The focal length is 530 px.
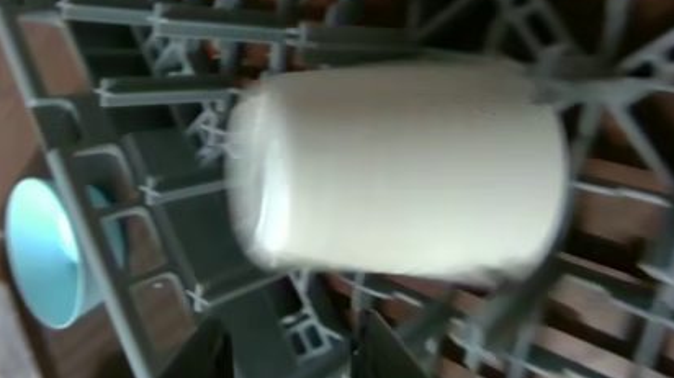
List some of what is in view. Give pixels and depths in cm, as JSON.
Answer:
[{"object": "white cup", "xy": [401, 166], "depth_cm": 15.2}, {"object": "rack wall", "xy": [92, 53], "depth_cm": 30.8}, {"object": "small bowl", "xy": [43, 256], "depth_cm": 44.3}]

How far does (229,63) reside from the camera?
0.30 m

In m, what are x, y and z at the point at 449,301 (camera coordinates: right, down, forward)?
(0.048, 0.049, 0.242)

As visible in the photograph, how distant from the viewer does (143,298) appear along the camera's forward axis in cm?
25.8

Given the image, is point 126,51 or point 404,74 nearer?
point 404,74

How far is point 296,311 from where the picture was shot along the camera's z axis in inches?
11.64

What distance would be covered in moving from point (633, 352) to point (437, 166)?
12.1 cm

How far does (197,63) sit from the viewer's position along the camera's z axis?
0.31 meters

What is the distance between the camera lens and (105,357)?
459mm

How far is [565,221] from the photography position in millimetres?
219

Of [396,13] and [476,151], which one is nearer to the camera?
[476,151]

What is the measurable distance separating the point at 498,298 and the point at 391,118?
6.5cm

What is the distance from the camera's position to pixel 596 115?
0.649ft

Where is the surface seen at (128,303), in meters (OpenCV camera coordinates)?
(-0.102, 0.056, 0.252)

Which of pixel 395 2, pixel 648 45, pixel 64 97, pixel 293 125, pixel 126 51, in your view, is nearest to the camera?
pixel 293 125

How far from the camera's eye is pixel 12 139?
1.658ft

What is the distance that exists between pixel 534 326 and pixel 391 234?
10.8 centimetres

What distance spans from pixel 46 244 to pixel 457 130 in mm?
414
